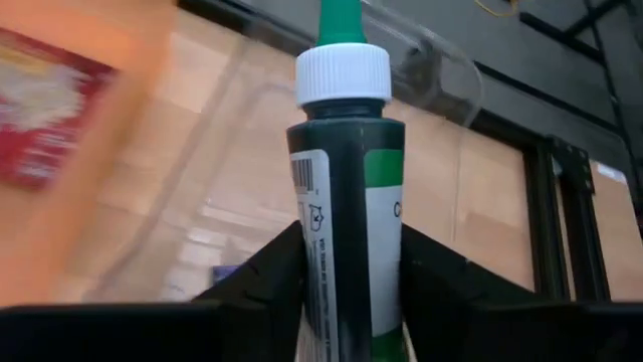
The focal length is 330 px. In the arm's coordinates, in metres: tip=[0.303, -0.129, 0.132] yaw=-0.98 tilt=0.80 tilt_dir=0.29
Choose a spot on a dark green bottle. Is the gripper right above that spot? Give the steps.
Dark green bottle: at (347, 181)
Going straight down, the gripper lands at: (351, 234)
Error right in the image ~ -0.016 m
Error up in the image ~ 0.003 m
Image right, in the arm's axes = (cos(yaw), sin(yaw)) = (cos(-0.98), sin(-0.98)) = (0.557, -0.830)
Image up, in the arm's axes = (-sin(yaw), cos(yaw)) = (0.830, 0.557)
Move = error right * image right + error up * image up = -0.016 * (0.557, -0.830) + 0.003 * (0.830, 0.557) = (-0.006, 0.015) m
Target = tip + move = (0.303, -0.129) + (-0.006, 0.015) = (0.297, -0.114) m
Length of the move = sqrt((-0.006)**2 + 0.015**2) = 0.016 m
Lined up (within 0.02 m)? 0.016 < 0.02, so yes
